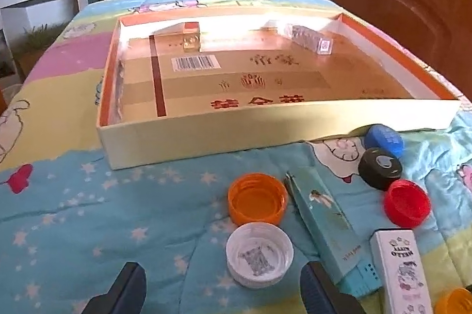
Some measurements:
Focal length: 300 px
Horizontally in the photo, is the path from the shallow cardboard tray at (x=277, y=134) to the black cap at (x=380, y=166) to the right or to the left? right
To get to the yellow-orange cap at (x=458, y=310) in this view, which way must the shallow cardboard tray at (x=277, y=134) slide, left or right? right
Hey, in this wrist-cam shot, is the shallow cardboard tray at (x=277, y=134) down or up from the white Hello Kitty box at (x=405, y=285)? up
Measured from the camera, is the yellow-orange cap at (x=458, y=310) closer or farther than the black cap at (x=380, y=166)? closer
